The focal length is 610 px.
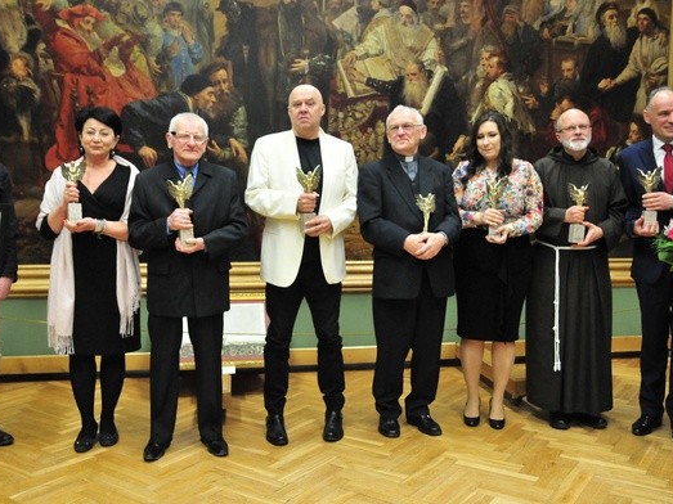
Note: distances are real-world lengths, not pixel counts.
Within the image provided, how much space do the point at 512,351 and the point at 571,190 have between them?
1193mm

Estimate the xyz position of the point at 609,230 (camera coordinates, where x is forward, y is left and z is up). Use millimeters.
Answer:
(4143, -1839, 143)

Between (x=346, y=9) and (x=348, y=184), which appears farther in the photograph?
(x=346, y=9)

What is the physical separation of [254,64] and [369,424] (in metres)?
3.44

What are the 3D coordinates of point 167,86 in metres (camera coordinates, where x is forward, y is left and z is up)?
(5.69, 1.57, 1.54)

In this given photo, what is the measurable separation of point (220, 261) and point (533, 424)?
8.33 ft

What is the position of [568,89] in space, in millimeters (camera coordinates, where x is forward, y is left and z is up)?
(6392, -2410, 1694)

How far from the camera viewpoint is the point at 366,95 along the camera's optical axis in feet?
19.6

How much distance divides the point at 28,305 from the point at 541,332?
4.57 meters

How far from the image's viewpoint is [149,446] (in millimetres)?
3777

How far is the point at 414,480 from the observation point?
350cm

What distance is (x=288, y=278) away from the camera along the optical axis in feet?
12.5

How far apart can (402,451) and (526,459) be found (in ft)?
2.53

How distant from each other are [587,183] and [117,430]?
3.71 m

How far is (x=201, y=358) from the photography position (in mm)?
3783

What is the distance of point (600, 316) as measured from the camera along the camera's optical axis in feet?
14.2

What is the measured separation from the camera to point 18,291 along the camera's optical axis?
5676mm

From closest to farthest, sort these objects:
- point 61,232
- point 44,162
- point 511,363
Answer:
point 61,232 → point 511,363 → point 44,162

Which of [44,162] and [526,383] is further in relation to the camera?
[44,162]

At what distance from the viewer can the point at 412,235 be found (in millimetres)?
3878

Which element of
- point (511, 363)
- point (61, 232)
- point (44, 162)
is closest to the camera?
point (61, 232)

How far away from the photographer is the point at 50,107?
218 inches

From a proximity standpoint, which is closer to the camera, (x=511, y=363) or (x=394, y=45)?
(x=511, y=363)
